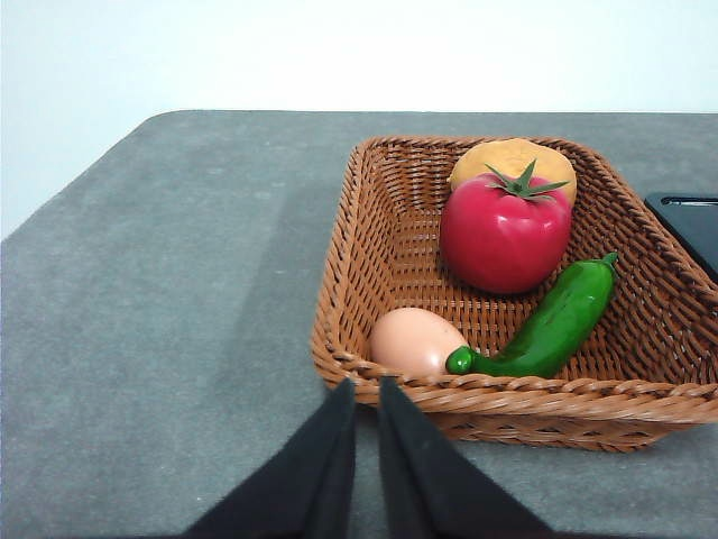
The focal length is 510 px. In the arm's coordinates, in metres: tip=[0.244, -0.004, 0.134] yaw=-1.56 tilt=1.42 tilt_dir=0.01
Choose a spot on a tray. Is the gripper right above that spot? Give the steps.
Tray: pixel (640, 382)
Where the gripper would land: below the picture
Error right in the picture ≈ 0.103 m
Error up in the picture ≈ 0.056 m
Picture right, in the arm's axes = (cos(yaw), sin(yaw)) = (cos(-1.56), sin(-1.56)) = (0.011, -1.000)
Picture up, in the arm's axes = (-sin(yaw), cos(yaw)) = (1.000, 0.011)
Move = error right × picture right + error up × picture up = 0.103 × (0.011, -1.000) + 0.056 × (1.000, 0.011) = (0.057, -0.102) m
Target = tip + move = (0.244, -0.004) + (0.057, -0.102) = (0.301, -0.106) m
Length of the move = √(0.057² + (-0.102)²) = 0.117 m
Lined up (within 0.02 m)? 0.117 ≥ 0.02, so no
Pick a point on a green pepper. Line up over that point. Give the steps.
Green pepper: pixel (552, 334)
Where the gripper would land: below the picture
Error right in the picture ≈ 0.093 m
Error up in the picture ≈ 0.120 m
Picture right, in the arm's axes = (cos(yaw), sin(yaw)) = (cos(-1.56), sin(-1.56)) = (0.011, -1.000)
Picture up, in the arm's axes = (-sin(yaw), cos(yaw)) = (1.000, 0.011)
Move = error right × picture right + error up × picture up = 0.093 × (0.011, -1.000) + 0.120 × (1.000, 0.011) = (0.121, -0.092) m
Target = tip + move = (0.244, -0.004) + (0.121, -0.092) = (0.365, -0.096) m
Length of the move = √(0.121² + (-0.092)²) = 0.152 m
Lined up before the move (within 0.02 m)? 0.152 ≥ 0.02, so no
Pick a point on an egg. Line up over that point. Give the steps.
Egg: pixel (412, 341)
Where the gripper would land: below the picture
Error right in the picture ≈ 0.020 m
Error up in the picture ≈ 0.100 m
Picture right, in the arm's axes = (cos(yaw), sin(yaw)) = (cos(-1.56), sin(-1.56)) = (0.011, -1.000)
Picture up, in the arm's axes = (-sin(yaw), cos(yaw)) = (1.000, 0.011)
Move = error right × picture right + error up × picture up = 0.020 × (0.011, -1.000) + 0.100 × (1.000, 0.011) = (0.100, -0.019) m
Target = tip + move = (0.244, -0.004) + (0.100, -0.019) = (0.344, -0.023) m
Length of the move = √(0.100² + (-0.019)²) = 0.102 m
Lined up before the move (within 0.02 m)? 0.102 ≥ 0.02, so no
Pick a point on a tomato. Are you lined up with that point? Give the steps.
Tomato: pixel (505, 233)
Where the gripper would land: below the picture
Error right in the picture ≈ 0.078 m
Error up in the picture ≈ 0.171 m
Picture right, in the arm's axes = (cos(yaw), sin(yaw)) = (cos(-1.56), sin(-1.56)) = (0.011, -1.000)
Picture up, in the arm's axes = (-sin(yaw), cos(yaw)) = (1.000, 0.011)
Move = error right × picture right + error up × picture up = 0.078 × (0.011, -1.000) + 0.171 × (1.000, 0.011) = (0.172, -0.076) m
Target = tip + move = (0.244, -0.004) + (0.172, -0.076) = (0.416, -0.080) m
Length of the move = √(0.172² + (-0.076)²) = 0.188 m
Lined up (within 0.02 m)? 0.188 ≥ 0.02, so no
